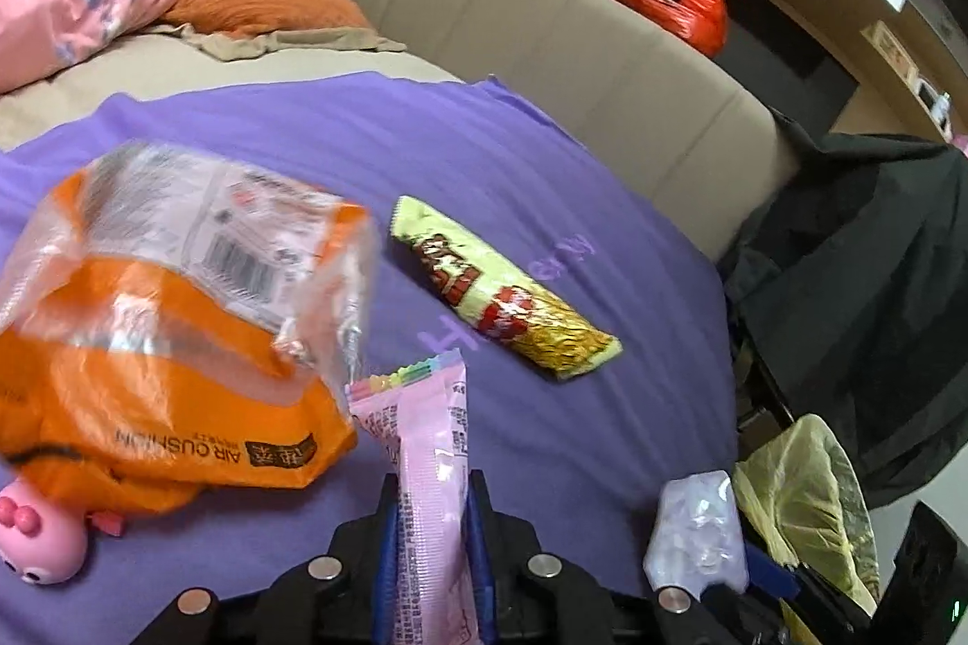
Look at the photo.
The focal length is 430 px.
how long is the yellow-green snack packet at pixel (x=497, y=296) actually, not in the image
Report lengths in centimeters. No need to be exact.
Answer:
Around 15cm.
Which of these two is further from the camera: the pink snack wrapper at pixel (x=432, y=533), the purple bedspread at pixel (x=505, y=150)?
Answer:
The purple bedspread.
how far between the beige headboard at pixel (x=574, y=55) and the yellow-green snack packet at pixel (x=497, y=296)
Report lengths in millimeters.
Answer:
Around 730mm.
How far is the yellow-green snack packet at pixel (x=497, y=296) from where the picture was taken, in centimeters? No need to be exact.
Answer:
Around 23cm.
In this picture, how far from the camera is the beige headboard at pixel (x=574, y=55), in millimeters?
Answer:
Around 595mm.
